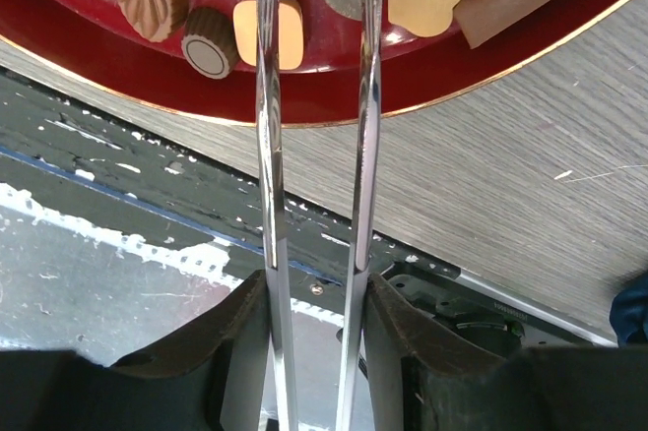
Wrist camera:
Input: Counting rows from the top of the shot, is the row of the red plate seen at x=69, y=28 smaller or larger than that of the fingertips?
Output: The row number is smaller for the red plate seen at x=69, y=28.
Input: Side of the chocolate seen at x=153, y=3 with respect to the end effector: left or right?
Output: Left, that's it.
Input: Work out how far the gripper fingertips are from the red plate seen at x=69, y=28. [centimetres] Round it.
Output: Around 14cm to the red plate seen at x=69, y=28.
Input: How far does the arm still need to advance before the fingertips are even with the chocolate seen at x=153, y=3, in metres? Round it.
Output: The chocolate seen at x=153, y=3: 0.08m.
